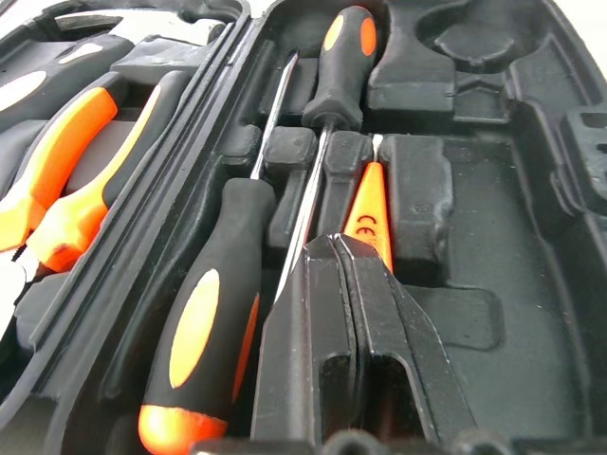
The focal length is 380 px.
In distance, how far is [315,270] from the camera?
0.07 m

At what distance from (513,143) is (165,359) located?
5.58 inches

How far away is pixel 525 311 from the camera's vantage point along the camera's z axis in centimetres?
10.9

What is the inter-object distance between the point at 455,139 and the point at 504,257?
55 mm

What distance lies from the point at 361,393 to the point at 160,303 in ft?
0.23

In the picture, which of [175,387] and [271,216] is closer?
[175,387]

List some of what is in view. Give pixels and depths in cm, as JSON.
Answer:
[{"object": "orange utility knife", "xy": [367, 223], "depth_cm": 11.6}]

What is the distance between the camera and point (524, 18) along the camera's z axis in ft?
0.58

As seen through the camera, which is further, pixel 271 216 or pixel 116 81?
pixel 116 81

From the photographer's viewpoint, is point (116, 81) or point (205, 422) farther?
point (116, 81)

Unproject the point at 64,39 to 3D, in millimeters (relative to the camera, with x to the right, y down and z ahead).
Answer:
(-143, -115, 221)

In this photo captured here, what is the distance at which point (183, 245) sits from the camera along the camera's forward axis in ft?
0.39

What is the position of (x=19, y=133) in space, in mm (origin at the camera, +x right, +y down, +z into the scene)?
(-122, -42, 158)

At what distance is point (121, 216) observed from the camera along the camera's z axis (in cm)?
11.9

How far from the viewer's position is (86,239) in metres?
0.12

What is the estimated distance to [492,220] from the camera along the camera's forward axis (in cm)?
12.8

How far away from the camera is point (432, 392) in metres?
0.05

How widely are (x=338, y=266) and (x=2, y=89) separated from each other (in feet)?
0.63
